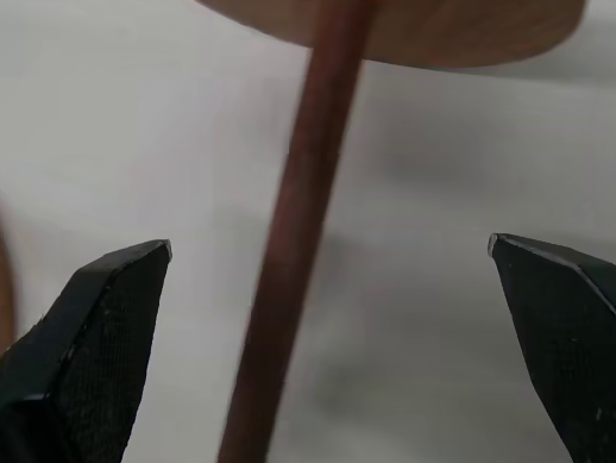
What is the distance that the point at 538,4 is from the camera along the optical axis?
0.09 metres

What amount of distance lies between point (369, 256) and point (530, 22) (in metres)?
0.06

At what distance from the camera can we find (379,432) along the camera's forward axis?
115 mm

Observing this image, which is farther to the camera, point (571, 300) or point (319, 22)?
point (319, 22)

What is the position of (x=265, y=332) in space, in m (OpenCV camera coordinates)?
(-0.009, 0.021, 0.096)

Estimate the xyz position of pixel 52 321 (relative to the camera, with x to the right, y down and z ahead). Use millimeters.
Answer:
(-35, 12, 63)

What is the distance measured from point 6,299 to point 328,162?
132 millimetres

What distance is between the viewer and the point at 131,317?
78mm

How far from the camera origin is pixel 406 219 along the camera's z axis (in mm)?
113

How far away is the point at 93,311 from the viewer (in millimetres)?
65

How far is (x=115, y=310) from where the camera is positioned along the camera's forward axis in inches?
2.82

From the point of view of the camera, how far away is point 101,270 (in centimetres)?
7.3

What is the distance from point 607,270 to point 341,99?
0.06 meters

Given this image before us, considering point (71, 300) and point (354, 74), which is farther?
point (354, 74)

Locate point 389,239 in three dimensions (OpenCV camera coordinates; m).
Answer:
(0.019, 0.002, 0.111)

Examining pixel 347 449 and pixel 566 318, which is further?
pixel 347 449

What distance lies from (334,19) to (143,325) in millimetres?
73

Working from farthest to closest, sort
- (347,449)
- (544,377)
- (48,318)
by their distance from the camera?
(347,449)
(544,377)
(48,318)

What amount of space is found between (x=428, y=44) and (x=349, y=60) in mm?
24

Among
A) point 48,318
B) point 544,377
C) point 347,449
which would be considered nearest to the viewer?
point 48,318

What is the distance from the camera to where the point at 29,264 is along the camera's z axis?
165 mm

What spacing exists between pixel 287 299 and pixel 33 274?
117mm

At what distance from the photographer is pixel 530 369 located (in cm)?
9.0
